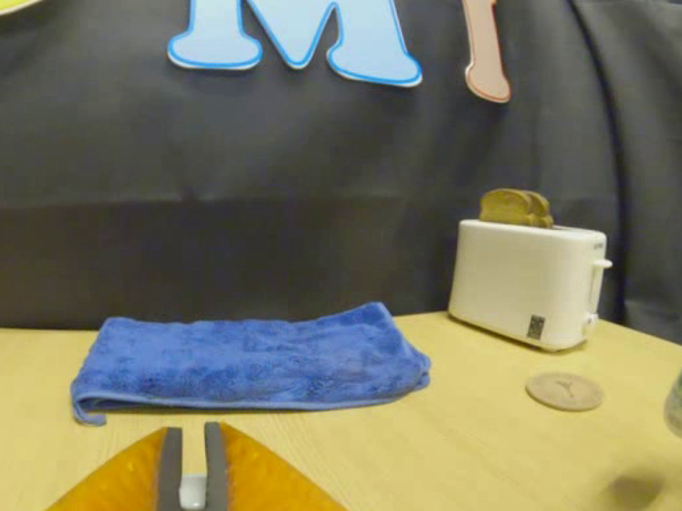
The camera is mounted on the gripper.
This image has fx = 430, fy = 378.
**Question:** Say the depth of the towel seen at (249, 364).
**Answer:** It's 38.1 cm away.

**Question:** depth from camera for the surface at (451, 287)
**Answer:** 70.4 cm or so.

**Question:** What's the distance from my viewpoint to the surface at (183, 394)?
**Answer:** That's 33.0 cm.

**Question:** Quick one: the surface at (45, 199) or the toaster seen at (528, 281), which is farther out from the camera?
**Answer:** The toaster seen at (528, 281).

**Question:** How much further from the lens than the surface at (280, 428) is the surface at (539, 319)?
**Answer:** by 18.7 cm

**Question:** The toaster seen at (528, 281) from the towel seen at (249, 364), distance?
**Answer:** My estimate is 38.4 cm.

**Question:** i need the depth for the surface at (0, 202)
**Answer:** The surface at (0, 202) sits about 37.4 cm away.

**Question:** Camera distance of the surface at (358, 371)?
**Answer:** That's 40.7 cm.

